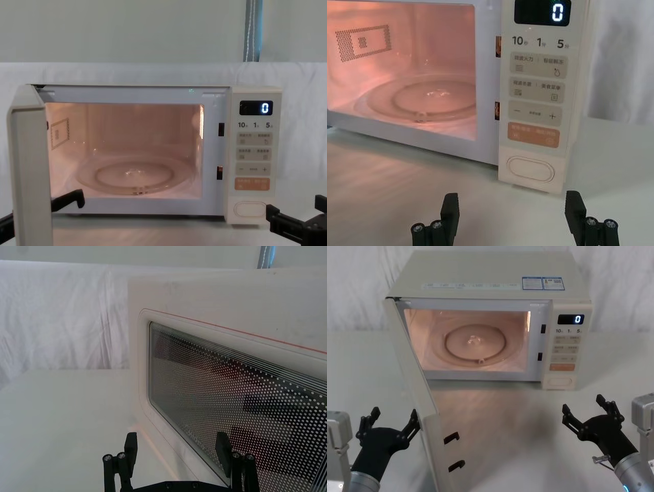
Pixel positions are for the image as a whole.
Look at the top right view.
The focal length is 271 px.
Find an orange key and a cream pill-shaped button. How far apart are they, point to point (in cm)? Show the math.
Orange key: at (534, 135), depth ≈ 30.6 cm
Cream pill-shaped button: at (531, 168), depth ≈ 32.5 cm
Difference in the image plane ≈ 4.1 cm
Depth difference = 32.5 − 30.6 = 1.9 cm
Distance = √(difference in the image plane² + depth difference²) = √(4.1² + 1.9²) = 4.5 cm
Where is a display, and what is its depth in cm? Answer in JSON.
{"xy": [542, 11], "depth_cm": 25.4}
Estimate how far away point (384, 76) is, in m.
0.59
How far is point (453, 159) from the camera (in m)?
0.41
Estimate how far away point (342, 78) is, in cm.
49.7
